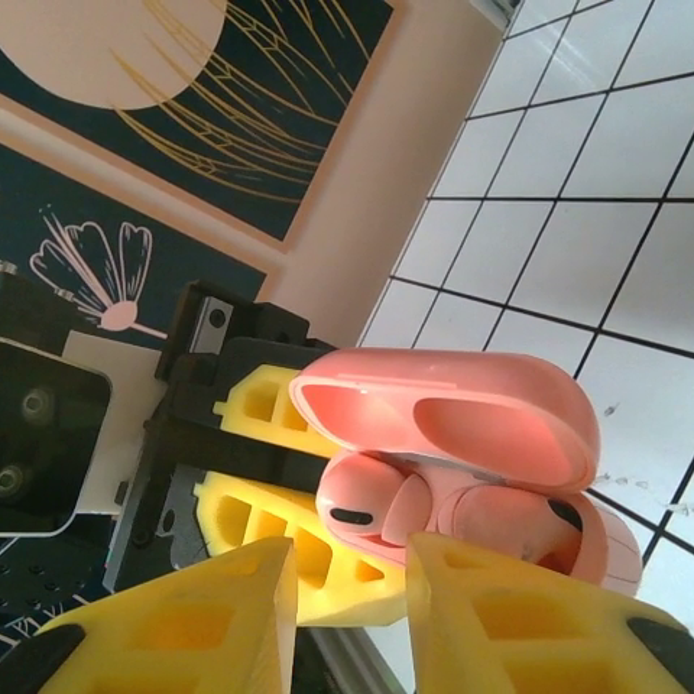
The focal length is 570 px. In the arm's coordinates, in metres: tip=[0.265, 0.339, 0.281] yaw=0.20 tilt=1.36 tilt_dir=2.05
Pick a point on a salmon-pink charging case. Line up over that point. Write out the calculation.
Salmon-pink charging case: at (461, 441)
Spot straight below the gripper: right of the image
Gap right in the image ≈ 0.020 m (measured parallel to the ground, though from here the point appears left of the landing spot)
Gap up in the image ≈ 0.016 m
Image right, in the arm's axes = (cos(yaw), sin(yaw)) = (cos(0.20), sin(0.20)) = (0.980, 0.199)
Image up, in the arm's axes = (-sin(yaw), cos(yaw)) = (-0.199, 0.980)
Move = gap right * image right + gap up * image up = 0.020 * (0.980, 0.199) + 0.016 * (-0.199, 0.980) = (0.016, 0.020) m
Target = tip + move = (0.265, 0.339) + (0.016, 0.020) = (0.281, 0.359) m
Length of the move = sqrt(0.016^2 + 0.020^2) = 0.026 m
Already lined up (within 0.02 m)? 0.026 >= 0.02, so no
